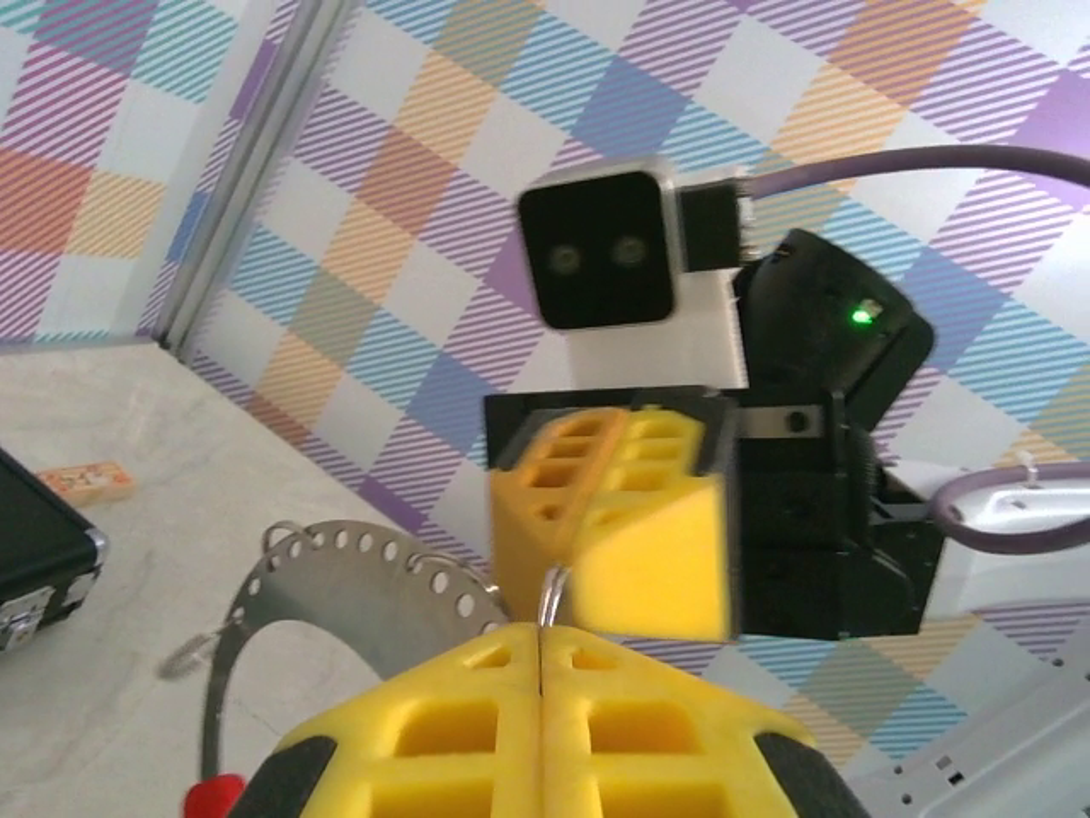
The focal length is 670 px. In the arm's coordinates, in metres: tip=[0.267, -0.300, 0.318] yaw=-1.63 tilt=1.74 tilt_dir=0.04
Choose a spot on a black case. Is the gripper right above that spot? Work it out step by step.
Black case: pixel (36, 556)
Where the gripper would land: below the picture
Offset right in the picture ≈ -0.172 m
Offset up in the picture ≈ 0.235 m
Picture right, in the arm's axes = (cos(yaw), sin(yaw)) = (cos(-1.63), sin(-1.63)) = (-0.059, -0.998)
Picture up, in the arm's axes = (-sin(yaw), cos(yaw)) = (0.998, -0.059)
Move = offset right × picture right + offset up × picture up = -0.172 × (-0.059, -0.998) + 0.235 × (0.998, -0.059) = (0.245, 0.158) m
Target = tip + move = (0.267, -0.300) + (0.245, 0.158) = (0.512, -0.142) m
Length of the move = √(0.245² + 0.158²) = 0.292 m
Lined up (within 0.02 m)? 0.292 ≥ 0.02, so no
